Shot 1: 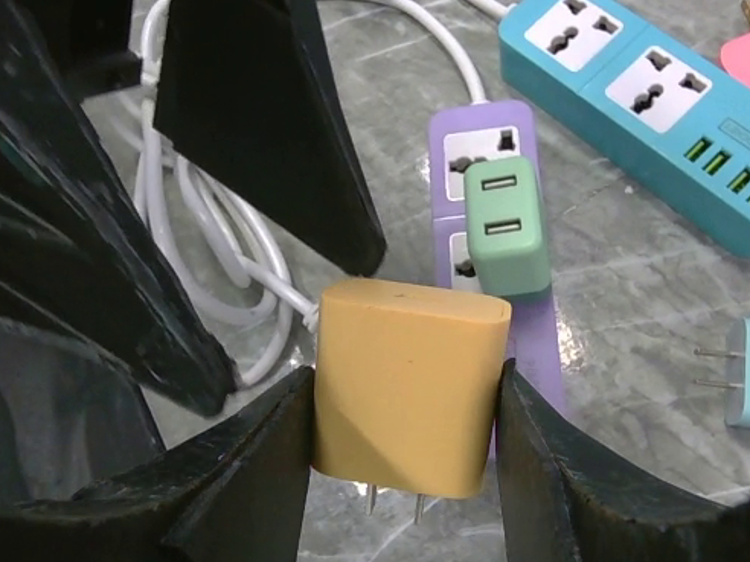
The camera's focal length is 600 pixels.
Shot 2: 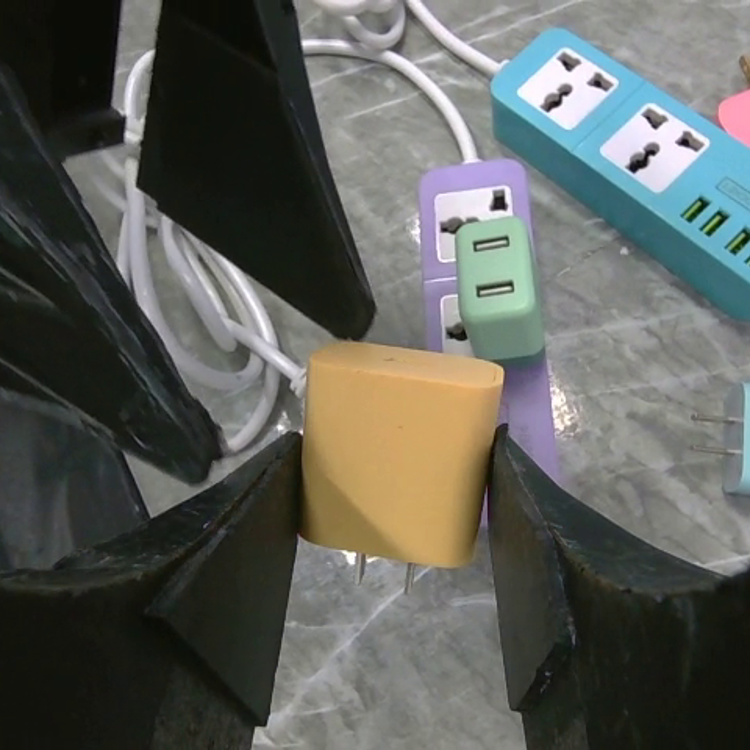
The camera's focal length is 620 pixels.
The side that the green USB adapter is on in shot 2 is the right.
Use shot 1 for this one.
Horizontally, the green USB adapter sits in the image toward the right.
